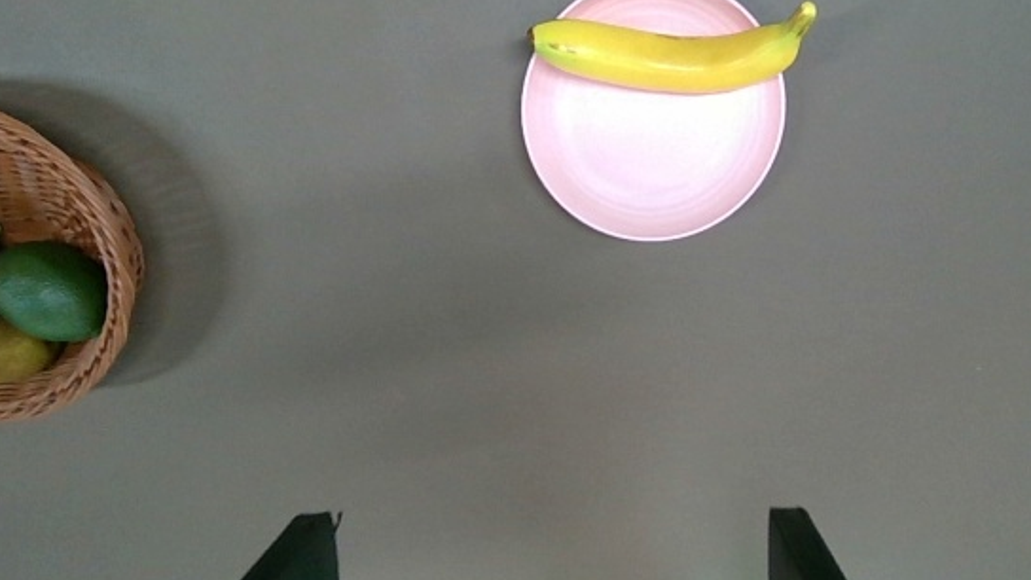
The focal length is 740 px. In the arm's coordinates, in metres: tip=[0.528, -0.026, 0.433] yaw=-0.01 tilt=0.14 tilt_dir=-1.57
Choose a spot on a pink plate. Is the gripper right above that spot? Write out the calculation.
Pink plate: pixel (649, 167)
Spot straight below the gripper: (580, 195)
Error right in the image ≈ 0.054 m
Error up in the image ≈ 0.021 m
Image right, in the arm's axes = (cos(yaw), sin(yaw)) = (cos(-0.01), sin(-0.01)) = (1.000, -0.010)
Image up, in the arm's axes = (-sin(yaw), cos(yaw)) = (0.010, 1.000)
Move = error right × image right + error up × image up = 0.054 × (1.000, -0.010) + 0.021 × (0.010, 1.000) = (0.054, 0.020) m
Target = tip + move = (0.528, -0.026) + (0.054, 0.020) = (0.582, -0.006) m
Distance to move = √(0.054² + 0.020²) = 0.058 m
Lined up (within 0.02 m)? 0.058 ≥ 0.02, so no
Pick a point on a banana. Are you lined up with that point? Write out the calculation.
Banana: pixel (607, 54)
Spot straight below the gripper: (580, 195)
Error right in the image ≈ 0.022 m
Error up in the image ≈ 0.106 m
Image right, in the arm's axes = (cos(yaw), sin(yaw)) = (cos(-0.01), sin(-0.01)) = (1.000, -0.010)
Image up, in the arm's axes = (-sin(yaw), cos(yaw)) = (0.010, 1.000)
Move = error right × image right + error up × image up = 0.022 × (1.000, -0.010) + 0.106 × (0.010, 1.000) = (0.023, 0.106) m
Target = tip + move = (0.528, -0.026) + (0.023, 0.106) = (0.551, 0.080) m
Distance to move = √(0.023² + 0.106²) = 0.108 m
Lined up (within 0.02 m)? 0.108 ≥ 0.02, so no
